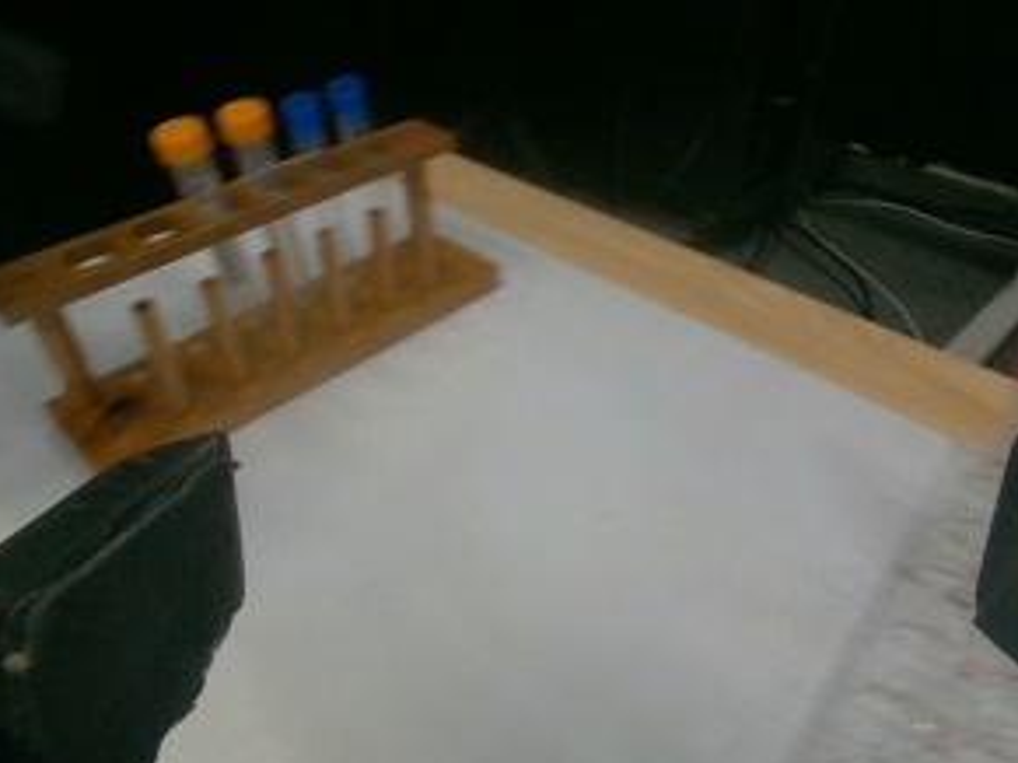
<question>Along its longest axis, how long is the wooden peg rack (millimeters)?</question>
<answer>194 mm</answer>
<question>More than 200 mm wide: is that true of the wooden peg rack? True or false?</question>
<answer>false</answer>
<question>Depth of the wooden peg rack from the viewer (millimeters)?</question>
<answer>373 mm</answer>
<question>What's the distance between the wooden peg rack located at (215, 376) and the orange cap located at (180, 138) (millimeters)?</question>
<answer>111 mm</answer>
